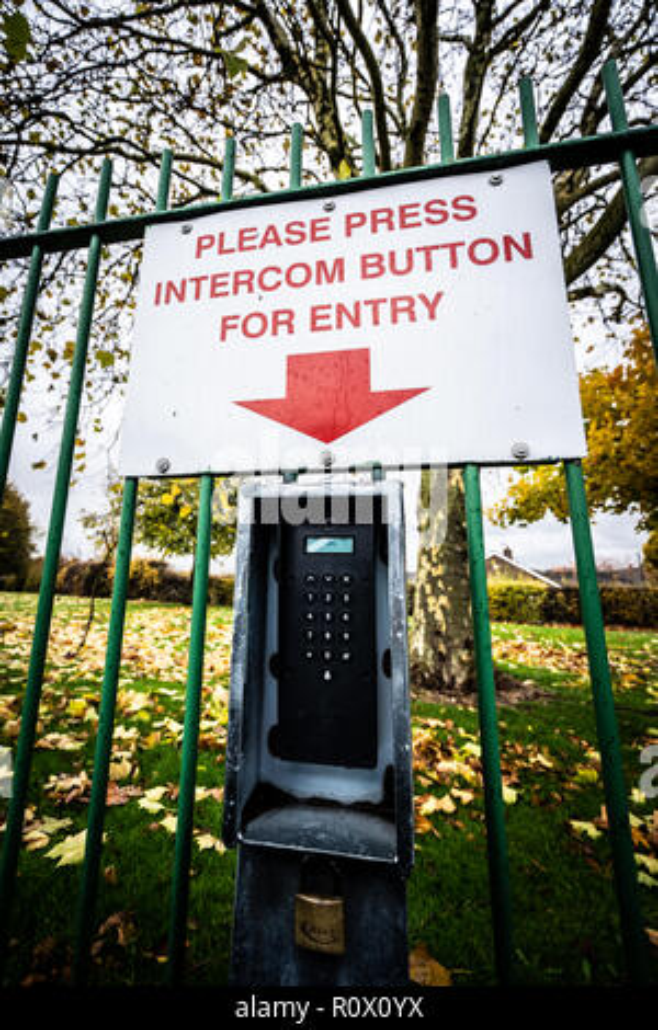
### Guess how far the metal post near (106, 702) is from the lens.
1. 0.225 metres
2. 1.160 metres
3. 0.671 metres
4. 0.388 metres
3

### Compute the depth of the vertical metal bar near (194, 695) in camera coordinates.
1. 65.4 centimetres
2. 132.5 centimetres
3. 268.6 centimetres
1

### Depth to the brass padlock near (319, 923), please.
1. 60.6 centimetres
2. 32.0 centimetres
1

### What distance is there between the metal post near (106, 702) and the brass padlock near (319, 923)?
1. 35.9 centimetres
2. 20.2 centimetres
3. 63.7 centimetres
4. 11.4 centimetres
1

